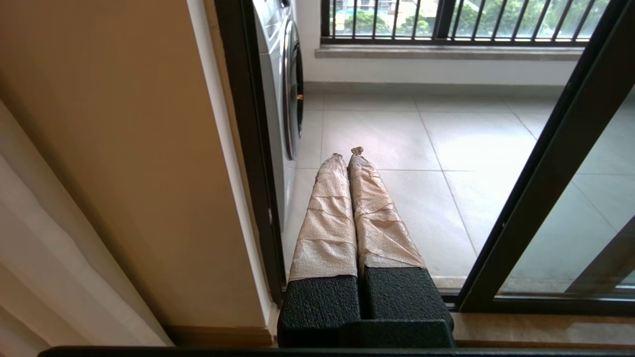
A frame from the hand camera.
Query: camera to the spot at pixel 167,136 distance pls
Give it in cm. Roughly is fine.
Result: About 50 cm.
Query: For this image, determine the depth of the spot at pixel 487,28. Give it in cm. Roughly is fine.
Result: About 215 cm.
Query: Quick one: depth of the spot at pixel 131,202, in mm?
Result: About 625 mm.
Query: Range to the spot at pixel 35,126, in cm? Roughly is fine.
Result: About 52 cm.
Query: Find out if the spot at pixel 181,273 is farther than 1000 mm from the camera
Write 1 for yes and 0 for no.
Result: 0
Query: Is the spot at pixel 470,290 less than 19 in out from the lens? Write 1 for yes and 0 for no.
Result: 0
